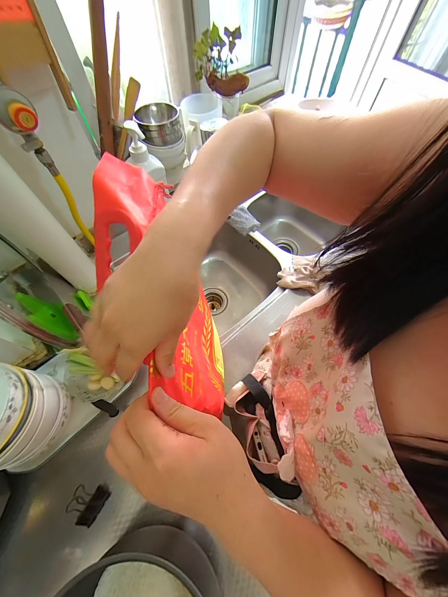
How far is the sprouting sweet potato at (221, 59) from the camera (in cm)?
57.4
